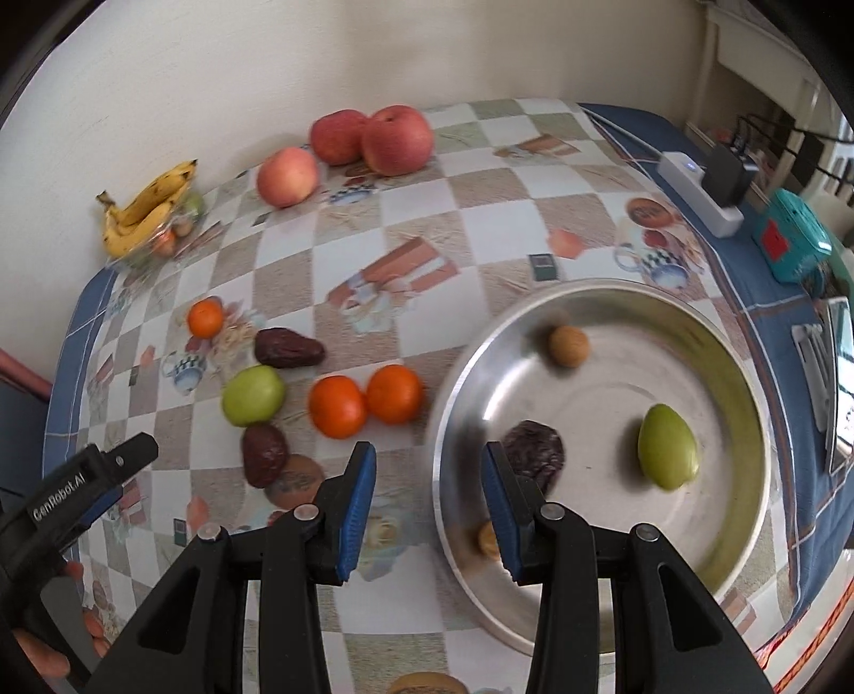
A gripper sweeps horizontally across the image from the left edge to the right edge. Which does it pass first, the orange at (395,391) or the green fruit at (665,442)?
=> the orange
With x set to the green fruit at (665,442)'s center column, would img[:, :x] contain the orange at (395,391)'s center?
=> yes
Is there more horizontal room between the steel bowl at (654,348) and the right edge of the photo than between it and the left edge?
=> no
